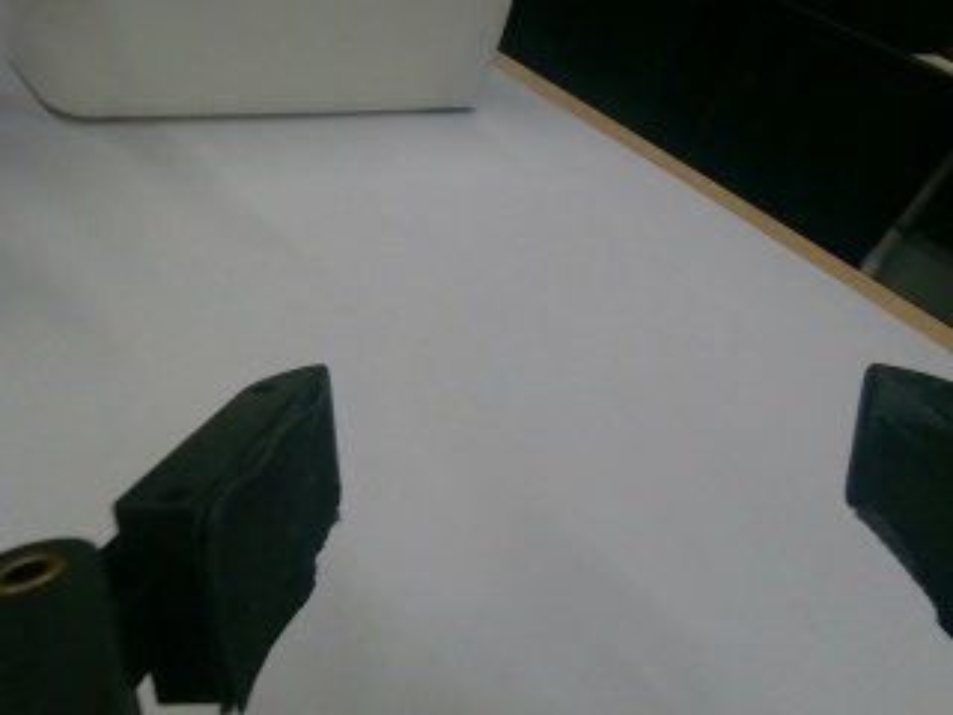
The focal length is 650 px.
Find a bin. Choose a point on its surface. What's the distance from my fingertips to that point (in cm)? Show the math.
Where the fingertips would meet: pixel (585, 395), depth ≈ 11.2 cm
Bin: pixel (248, 61), depth ≈ 32.7 cm
Forward = object depth − fingertip depth = 32.7 − 11.2 = 21.5 cm
Right of the fingertips ≈ -15.4 cm
Down from the fingertips ≈ -15.7 cm
Distance = √(forward² + right² + down²) = √(21.5² + (-15.4)² + (-15.7)²) = 30.8 cm
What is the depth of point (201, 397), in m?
0.201
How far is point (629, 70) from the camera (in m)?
1.567
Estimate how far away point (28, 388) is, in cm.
18.4
